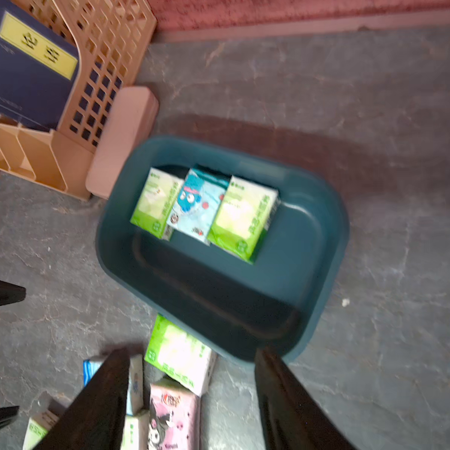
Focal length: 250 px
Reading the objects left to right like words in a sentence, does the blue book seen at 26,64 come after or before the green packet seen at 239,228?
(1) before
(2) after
(1) before
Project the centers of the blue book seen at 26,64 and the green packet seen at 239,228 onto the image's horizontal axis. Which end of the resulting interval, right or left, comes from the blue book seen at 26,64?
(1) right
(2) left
(2) left
